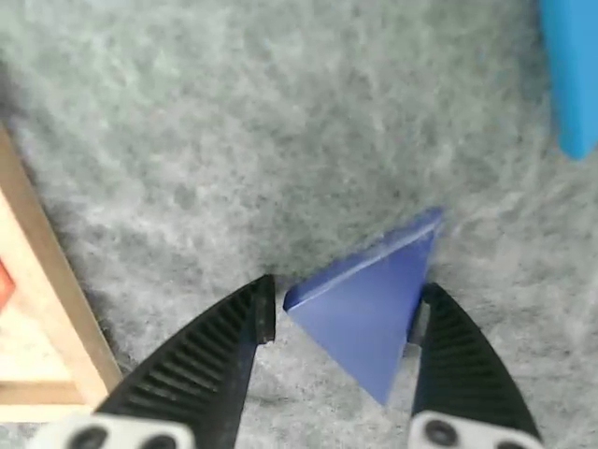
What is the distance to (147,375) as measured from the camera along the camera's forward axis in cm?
8.6

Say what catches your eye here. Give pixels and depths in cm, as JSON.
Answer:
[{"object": "tray", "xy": [52, 281], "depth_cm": 11.0}, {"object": "dark-blue triangle", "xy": [370, 298], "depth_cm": 11.2}]

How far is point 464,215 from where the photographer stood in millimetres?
102

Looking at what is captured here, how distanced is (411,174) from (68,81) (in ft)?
0.246

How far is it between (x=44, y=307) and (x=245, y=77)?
8.2 centimetres

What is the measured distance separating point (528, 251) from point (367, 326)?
0.148ft

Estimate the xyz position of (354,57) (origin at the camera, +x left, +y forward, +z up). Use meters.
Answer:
(-0.011, 0.080, 0.031)

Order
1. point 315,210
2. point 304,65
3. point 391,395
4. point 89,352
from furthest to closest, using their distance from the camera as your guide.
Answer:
point 391,395, point 89,352, point 315,210, point 304,65

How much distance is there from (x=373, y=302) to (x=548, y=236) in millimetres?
46

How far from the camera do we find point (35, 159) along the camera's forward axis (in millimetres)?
98

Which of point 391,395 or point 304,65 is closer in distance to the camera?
point 304,65

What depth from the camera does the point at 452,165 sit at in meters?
0.093

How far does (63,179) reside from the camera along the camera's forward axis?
0.337 feet

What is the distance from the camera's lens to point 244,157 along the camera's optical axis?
0.095 metres

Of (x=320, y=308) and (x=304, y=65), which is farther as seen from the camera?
(x=320, y=308)

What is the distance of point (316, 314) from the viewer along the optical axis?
0.115 metres

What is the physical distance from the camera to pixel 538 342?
126 mm

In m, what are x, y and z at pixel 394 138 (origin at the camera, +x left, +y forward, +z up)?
(-0.021, 0.090, 0.017)
